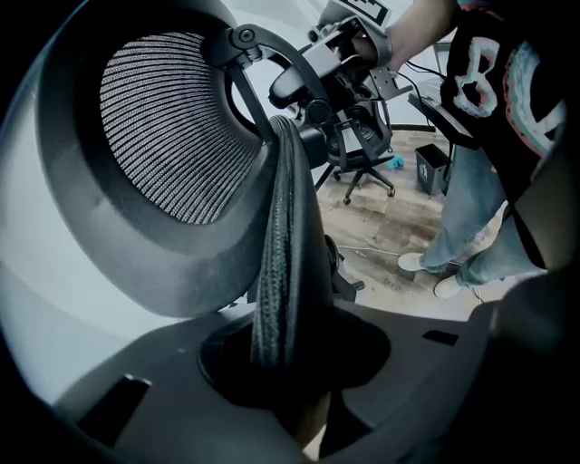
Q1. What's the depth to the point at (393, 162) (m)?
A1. 1.004 meters

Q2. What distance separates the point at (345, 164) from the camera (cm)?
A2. 81.6 centimeters

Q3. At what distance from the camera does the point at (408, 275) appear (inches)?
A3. 26.0 inches

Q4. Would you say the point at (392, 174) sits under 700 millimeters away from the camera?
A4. nope

